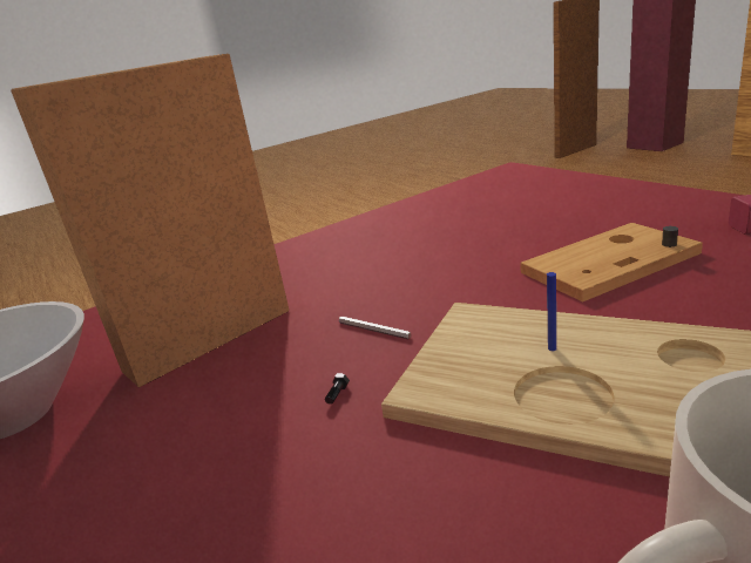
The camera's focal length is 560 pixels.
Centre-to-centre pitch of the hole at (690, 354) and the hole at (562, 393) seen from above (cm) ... 8.2 cm
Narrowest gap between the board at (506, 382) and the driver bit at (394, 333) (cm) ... 2.0 cm
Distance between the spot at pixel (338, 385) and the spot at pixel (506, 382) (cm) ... 10.3 cm
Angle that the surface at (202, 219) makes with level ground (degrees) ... 90°
